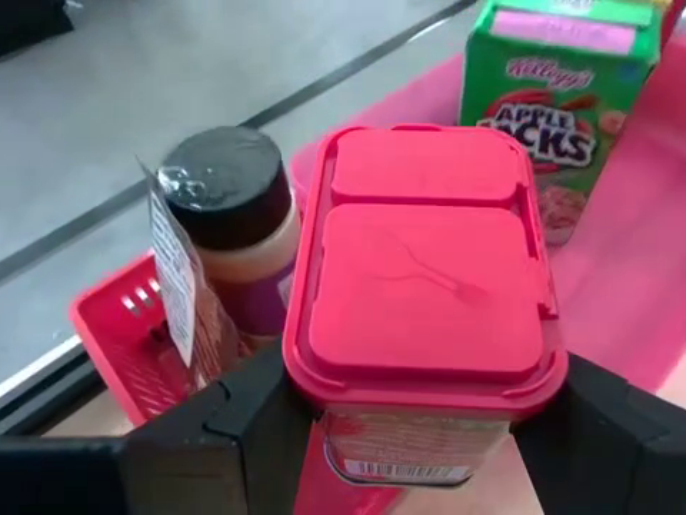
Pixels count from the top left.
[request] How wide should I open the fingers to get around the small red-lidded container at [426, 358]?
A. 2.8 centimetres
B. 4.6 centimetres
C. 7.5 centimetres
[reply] B
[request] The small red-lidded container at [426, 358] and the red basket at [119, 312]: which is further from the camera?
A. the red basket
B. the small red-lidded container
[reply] A
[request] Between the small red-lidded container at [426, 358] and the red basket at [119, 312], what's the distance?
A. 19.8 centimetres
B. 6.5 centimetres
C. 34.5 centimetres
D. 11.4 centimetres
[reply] A
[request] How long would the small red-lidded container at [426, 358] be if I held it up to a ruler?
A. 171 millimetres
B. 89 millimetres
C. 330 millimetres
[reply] B
